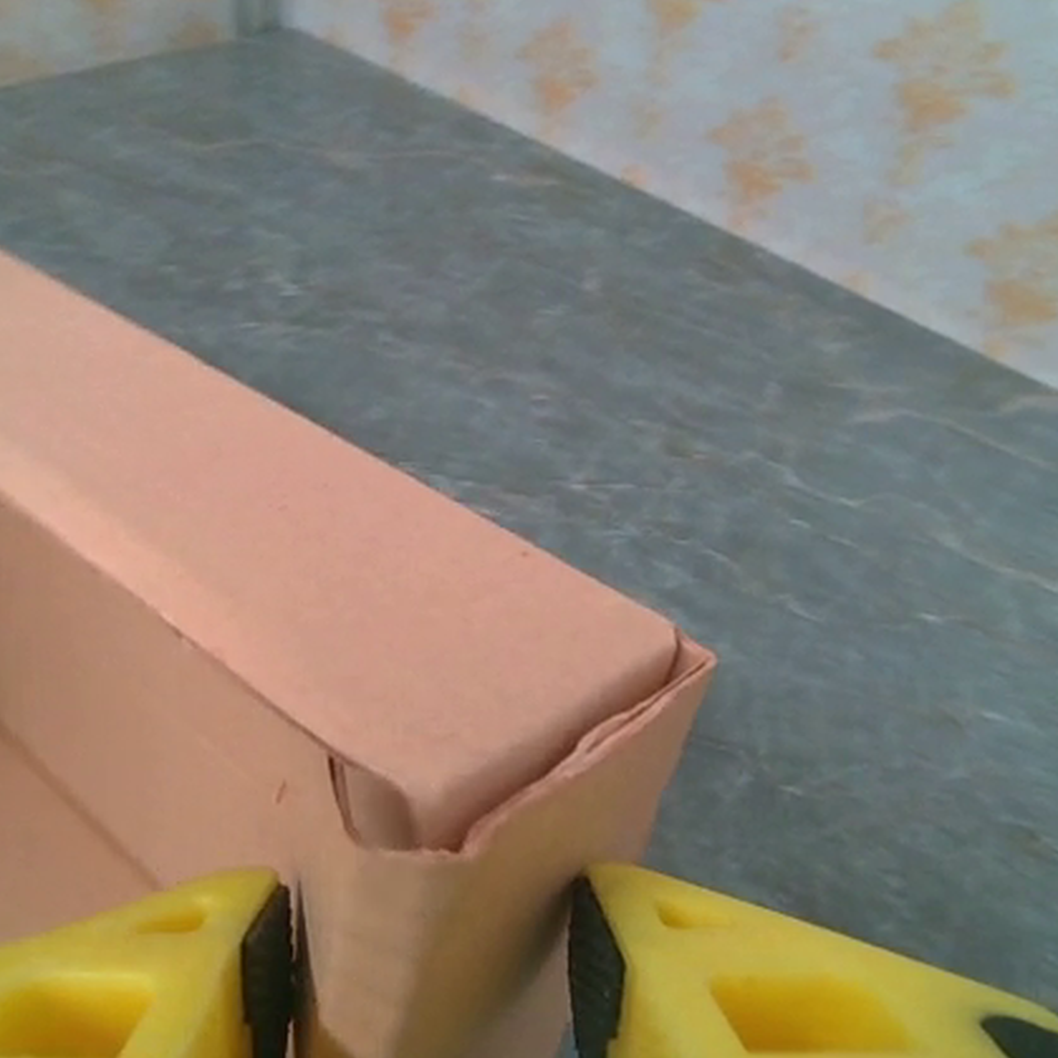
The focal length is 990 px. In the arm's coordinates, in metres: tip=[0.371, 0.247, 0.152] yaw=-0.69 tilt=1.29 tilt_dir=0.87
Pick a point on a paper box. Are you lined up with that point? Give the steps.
Paper box: at (253, 650)
Spot straight below the gripper: (433, 911)
Gap right in the image ≈ -0.016 m
Gap up in the image ≈ 0.006 m
Image right, in the arm's axes = (cos(yaw), sin(yaw)) = (cos(-0.69), sin(-0.69)) = (0.771, -0.637)
Image up, in the arm's axes = (-sin(yaw), cos(yaw)) = (0.637, 0.771)
Move = gap right * image right + gap up * image up = -0.016 * (0.771, -0.637) + 0.006 * (0.637, 0.771) = (-0.009, 0.015) m
New position = tip + move = (0.371, 0.247) + (-0.009, 0.015) = (0.362, 0.262) m
Distance to move = sqrt((-0.009)^2 + 0.015^2) = 0.017 m
Lined up (within 0.02 m)? 0.017 < 0.02, so yes
